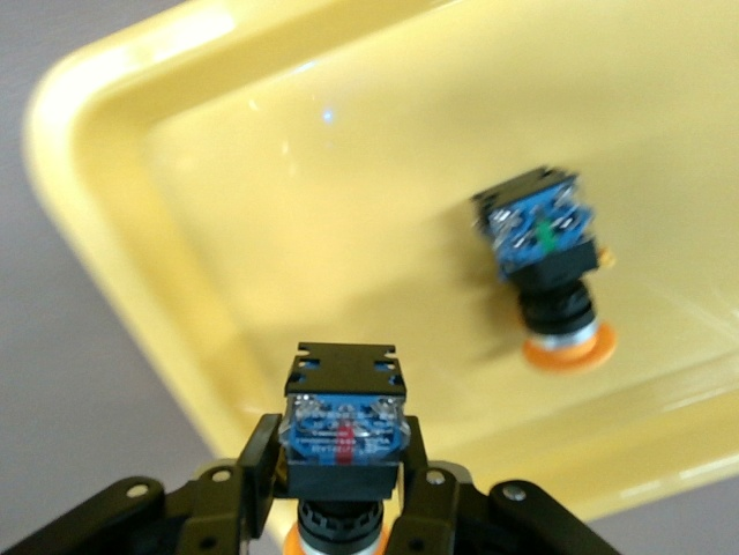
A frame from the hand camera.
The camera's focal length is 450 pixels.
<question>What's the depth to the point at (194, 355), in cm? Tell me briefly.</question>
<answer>Close to 17.6 cm.</answer>
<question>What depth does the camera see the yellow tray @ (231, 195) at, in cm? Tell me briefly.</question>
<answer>Its depth is about 17.8 cm.</answer>
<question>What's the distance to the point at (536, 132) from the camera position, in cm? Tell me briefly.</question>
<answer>The depth is 17.8 cm.</answer>
